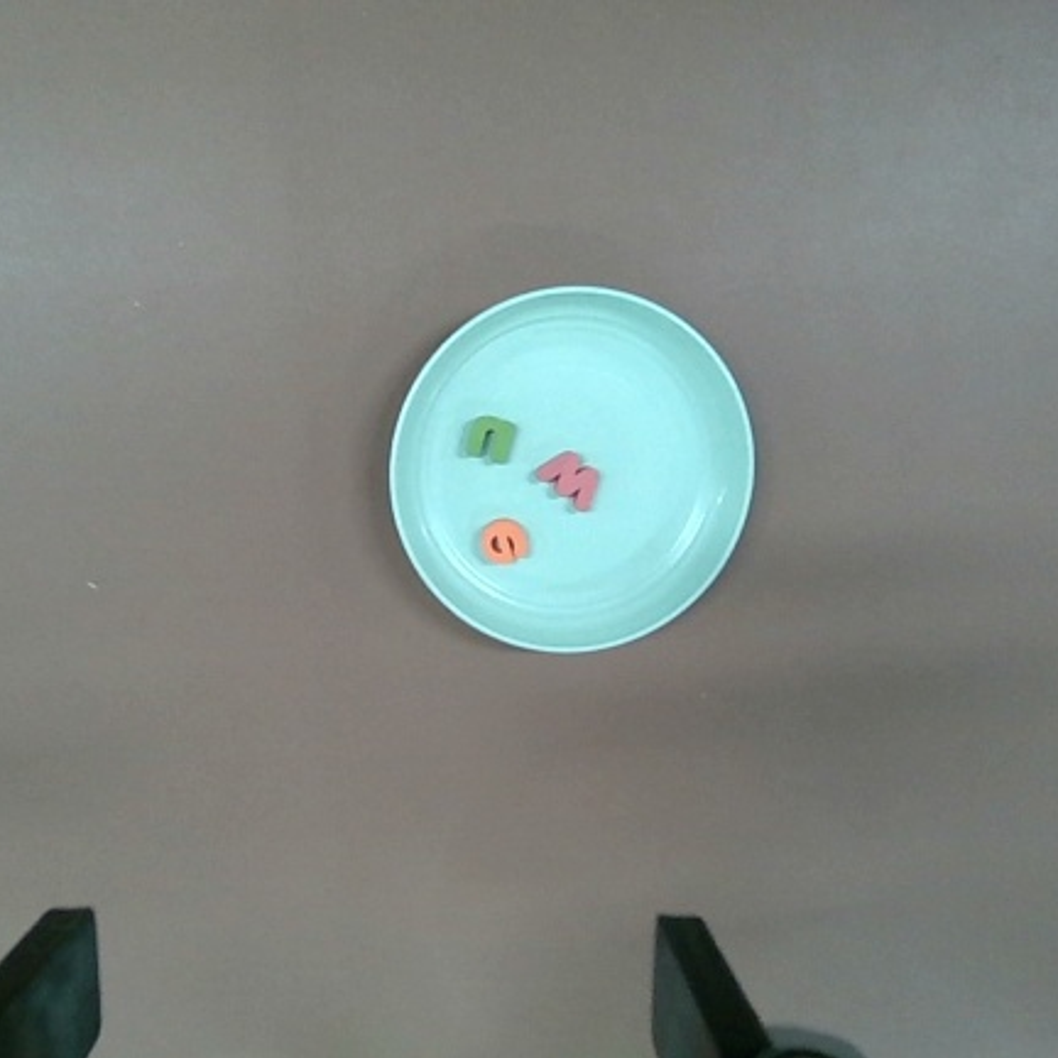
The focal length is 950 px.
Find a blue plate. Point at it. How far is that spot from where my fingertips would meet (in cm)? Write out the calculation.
Where the fingertips would meet: pixel (384, 936), depth ~ 16.4 cm
Blue plate: pixel (579, 417), depth ~ 52.5 cm
Ahead = object depth - fingertip depth = 52.5 - 16.4 = 36.1 cm
Right of the fingertips ~ 8.4 cm
Down from the fingertips ~ -15.6 cm
Straight-line distance = sqrt(ahead**2 + right**2 + down**2) = sqrt(36.1**2 + 8.4**2 + (-15.6)**2) = 40.2 cm
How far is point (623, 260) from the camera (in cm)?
51.2
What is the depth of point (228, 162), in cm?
49.5
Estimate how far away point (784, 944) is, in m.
0.615
